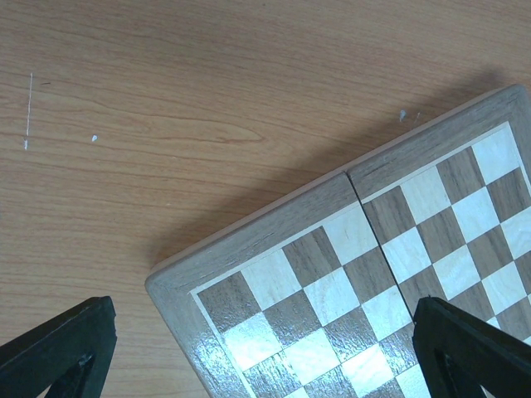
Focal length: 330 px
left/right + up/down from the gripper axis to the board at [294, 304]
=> 1.9 cm to the right, 7.7 cm down
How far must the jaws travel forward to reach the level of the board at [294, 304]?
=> Roughly 9.0 cm
